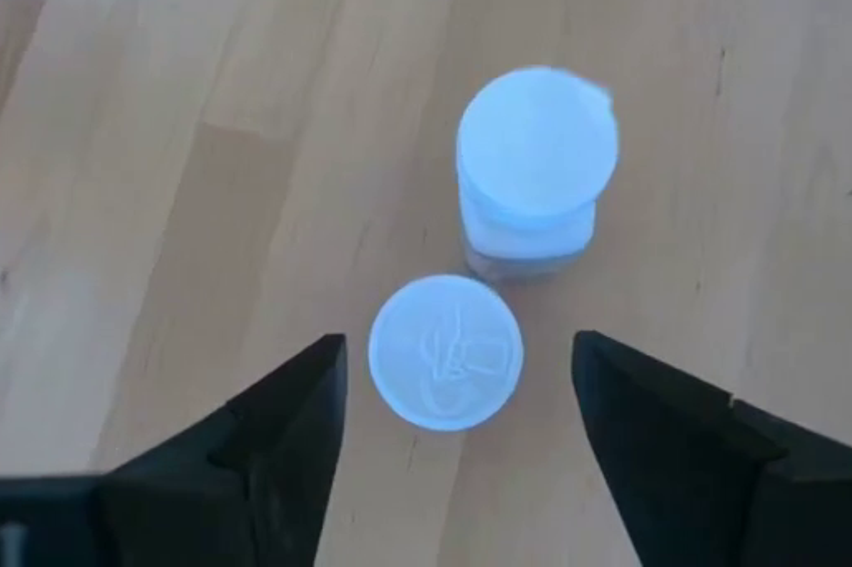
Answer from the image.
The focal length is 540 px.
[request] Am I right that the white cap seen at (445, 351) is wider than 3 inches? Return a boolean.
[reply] False
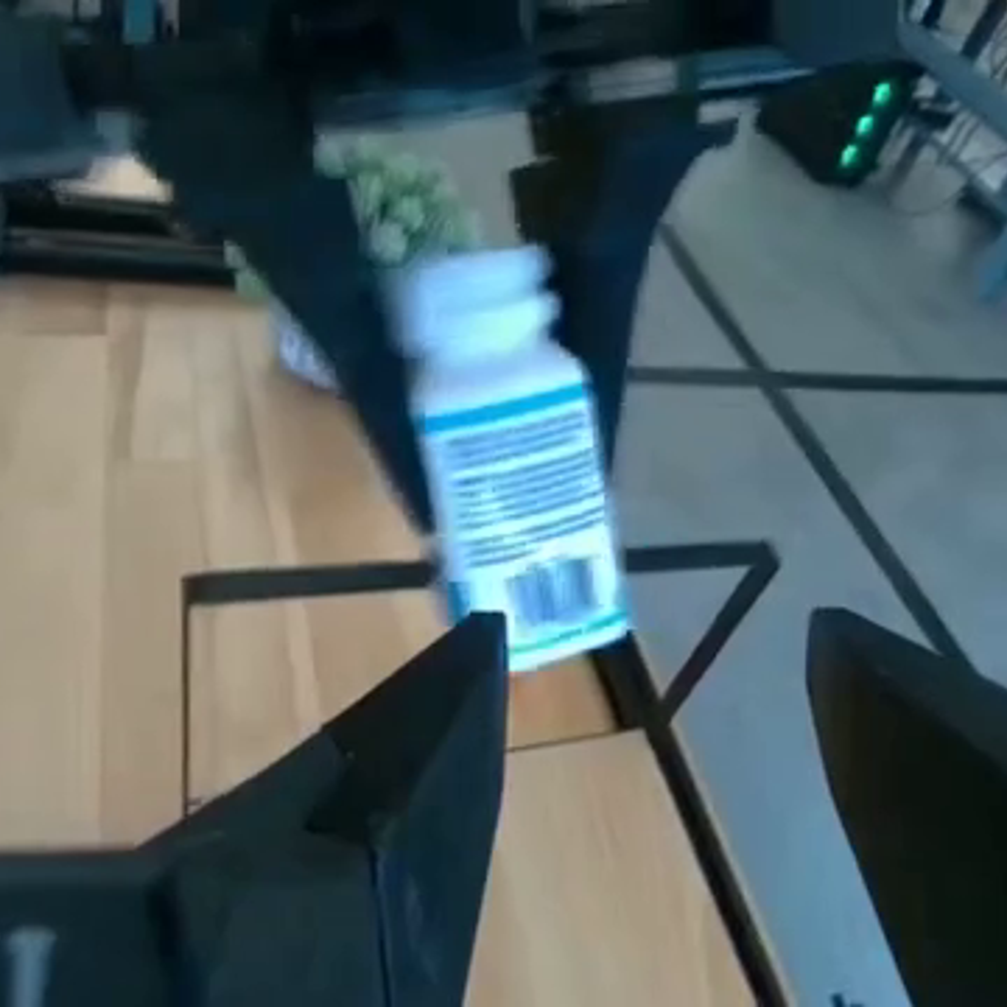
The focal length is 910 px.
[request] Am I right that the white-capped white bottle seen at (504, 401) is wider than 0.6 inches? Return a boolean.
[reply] True
